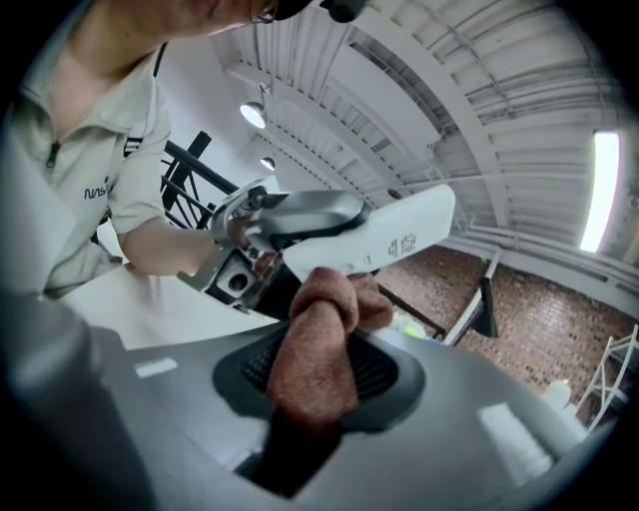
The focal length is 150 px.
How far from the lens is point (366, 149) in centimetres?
251.3

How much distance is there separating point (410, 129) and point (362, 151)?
1288 mm

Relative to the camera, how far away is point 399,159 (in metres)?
2.30

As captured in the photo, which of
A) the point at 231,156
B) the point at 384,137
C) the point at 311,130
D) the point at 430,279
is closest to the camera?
the point at 384,137

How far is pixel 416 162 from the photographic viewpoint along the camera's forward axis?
6.850ft

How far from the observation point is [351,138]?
2404mm

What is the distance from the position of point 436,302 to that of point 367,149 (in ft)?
10.19

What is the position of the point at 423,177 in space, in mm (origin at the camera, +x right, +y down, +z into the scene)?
(1864, -1319, 2280)

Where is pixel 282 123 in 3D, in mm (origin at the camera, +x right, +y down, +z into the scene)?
(-1071, -3447, 3331)

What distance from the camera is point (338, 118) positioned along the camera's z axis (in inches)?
87.27

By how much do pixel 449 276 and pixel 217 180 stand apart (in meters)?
3.45

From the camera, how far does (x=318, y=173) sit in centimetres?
538.2

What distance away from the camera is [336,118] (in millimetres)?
2238

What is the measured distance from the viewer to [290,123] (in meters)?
3.16

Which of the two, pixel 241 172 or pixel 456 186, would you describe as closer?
pixel 456 186

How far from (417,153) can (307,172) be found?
4.98 metres

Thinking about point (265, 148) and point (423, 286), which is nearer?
point (423, 286)
